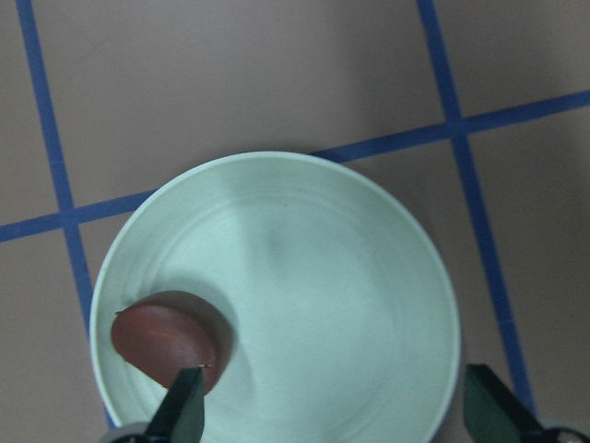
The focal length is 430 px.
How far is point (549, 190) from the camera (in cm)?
24.8
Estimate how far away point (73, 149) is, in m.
0.261
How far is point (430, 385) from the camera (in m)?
0.233
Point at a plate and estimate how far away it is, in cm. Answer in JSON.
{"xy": [326, 279], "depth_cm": 25.0}
